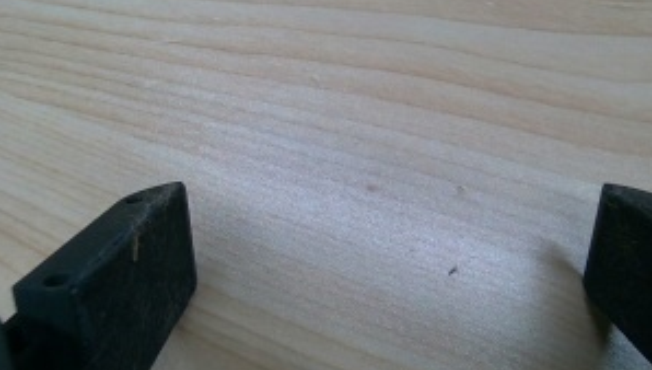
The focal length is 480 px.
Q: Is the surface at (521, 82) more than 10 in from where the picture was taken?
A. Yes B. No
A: B. No
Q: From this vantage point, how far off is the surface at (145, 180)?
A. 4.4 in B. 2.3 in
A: A. 4.4 in
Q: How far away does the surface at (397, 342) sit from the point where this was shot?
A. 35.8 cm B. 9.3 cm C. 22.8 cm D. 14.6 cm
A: B. 9.3 cm
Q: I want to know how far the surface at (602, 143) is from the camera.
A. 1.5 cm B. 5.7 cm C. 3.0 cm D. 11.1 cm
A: D. 11.1 cm
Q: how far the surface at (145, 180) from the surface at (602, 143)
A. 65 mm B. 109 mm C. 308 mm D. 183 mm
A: B. 109 mm
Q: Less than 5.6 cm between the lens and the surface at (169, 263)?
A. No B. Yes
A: A. No
